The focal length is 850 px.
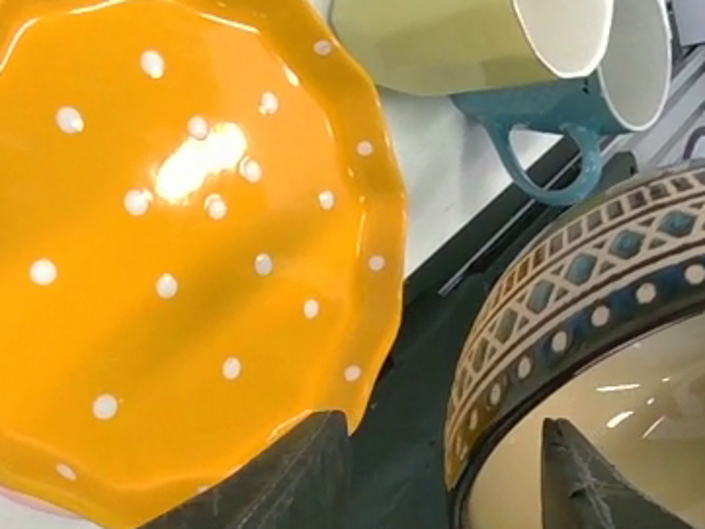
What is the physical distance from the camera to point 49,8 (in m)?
0.267

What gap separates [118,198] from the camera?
0.936 ft

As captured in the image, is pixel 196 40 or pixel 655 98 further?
pixel 655 98

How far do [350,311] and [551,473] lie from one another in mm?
242

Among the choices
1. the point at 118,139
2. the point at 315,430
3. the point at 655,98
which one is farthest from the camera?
the point at 655,98

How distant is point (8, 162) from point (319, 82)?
0.124 meters

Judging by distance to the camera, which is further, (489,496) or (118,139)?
(118,139)

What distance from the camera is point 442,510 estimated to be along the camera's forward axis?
1.554ft

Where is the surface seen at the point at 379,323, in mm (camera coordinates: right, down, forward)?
(12, 25, 358)

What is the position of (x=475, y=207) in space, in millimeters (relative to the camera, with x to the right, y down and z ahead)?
(74, -33, 498)

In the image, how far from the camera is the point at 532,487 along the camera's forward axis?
6.37 inches

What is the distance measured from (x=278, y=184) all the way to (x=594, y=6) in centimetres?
16.6

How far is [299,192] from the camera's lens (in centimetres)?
33.9

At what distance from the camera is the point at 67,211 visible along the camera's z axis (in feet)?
0.897

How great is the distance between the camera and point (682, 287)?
0.378 ft

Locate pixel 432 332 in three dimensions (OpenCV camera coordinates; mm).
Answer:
(46, 39, 476)

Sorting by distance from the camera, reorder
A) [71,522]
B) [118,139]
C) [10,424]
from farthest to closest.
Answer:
[71,522] > [118,139] > [10,424]

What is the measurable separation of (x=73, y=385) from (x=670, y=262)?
20.8 centimetres

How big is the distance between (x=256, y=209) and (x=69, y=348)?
86 mm

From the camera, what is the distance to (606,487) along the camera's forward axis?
10.0 centimetres

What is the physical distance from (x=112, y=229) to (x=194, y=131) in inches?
1.82

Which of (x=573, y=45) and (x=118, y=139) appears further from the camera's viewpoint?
(x=573, y=45)

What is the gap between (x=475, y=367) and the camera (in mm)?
141
